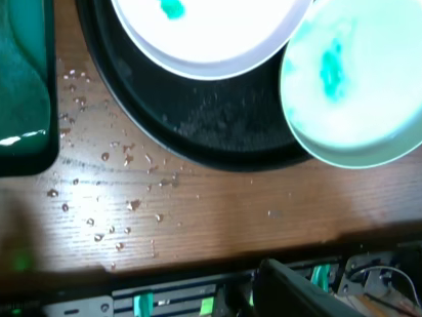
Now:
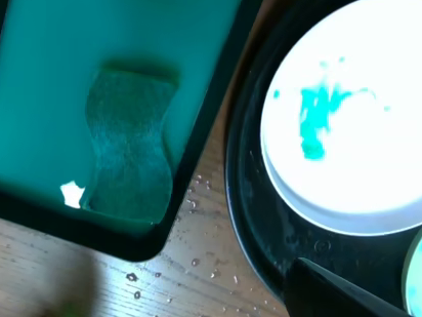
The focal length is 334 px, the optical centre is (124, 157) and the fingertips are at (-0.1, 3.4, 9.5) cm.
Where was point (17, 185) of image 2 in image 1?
out of view
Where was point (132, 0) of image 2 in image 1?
out of view
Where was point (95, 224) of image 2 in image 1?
out of view
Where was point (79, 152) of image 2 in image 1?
out of view
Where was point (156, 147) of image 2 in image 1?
[13, 54]
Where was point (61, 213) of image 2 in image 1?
out of view
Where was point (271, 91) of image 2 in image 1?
out of view
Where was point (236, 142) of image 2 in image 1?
[92, 23]
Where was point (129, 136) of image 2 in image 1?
out of view
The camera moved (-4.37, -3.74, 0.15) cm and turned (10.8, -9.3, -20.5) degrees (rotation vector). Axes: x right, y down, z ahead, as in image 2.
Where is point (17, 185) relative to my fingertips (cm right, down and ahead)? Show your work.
In image 1: out of view, so can't triangulate
Depth by eye ≈ 29.3 cm
Right of the camera = (x - centre x) · depth / focal length = (17 - 124) · 29.3 / 334 = -9.4 cm
Down from the camera = (y - centre y) · depth / focal length = (185 - 157) · 29.3 / 334 = 2.5 cm
Offset = (right, down, depth) - fingertips = (-9.4, 2.5, 29.3) - (-0.1, 3.4, 9.5) = (-9.3, -0.9, 19.8) cm
Between the fingers? no
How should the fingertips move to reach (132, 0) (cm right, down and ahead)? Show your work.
In image 1: out of view, so can't triangulate
Depth by eye ≈ 25.7 cm
Right of the camera = (x - centre x) · depth / focal length = (132 - 124) · 25.7 / 334 = 0.6 cm
Down from the camera = (y - centre y) · depth / focal length = (0 - 157) · 25.7 / 334 = -12.1 cm
Offset = (right, down, depth) - fingertips = (0.6, -12.1, 25.7) - (-0.1, 3.4, 9.5) = (0.7, -15.5, 16.2) cm
Between the fingers? no
